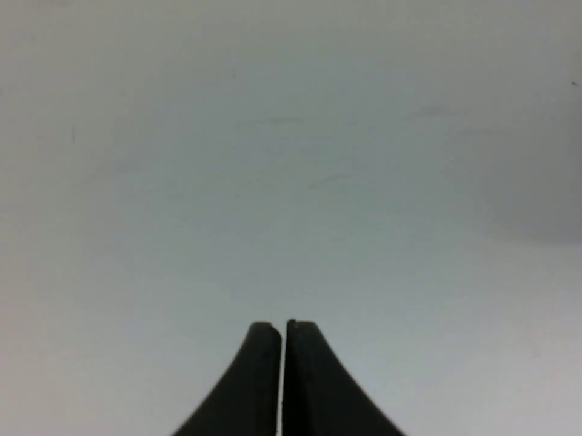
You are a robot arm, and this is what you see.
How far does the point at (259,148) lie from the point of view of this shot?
24.8 cm
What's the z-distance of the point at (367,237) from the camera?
26.2 cm
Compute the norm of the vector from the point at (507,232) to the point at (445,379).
8.2 cm
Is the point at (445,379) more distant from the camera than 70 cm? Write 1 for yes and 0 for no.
0
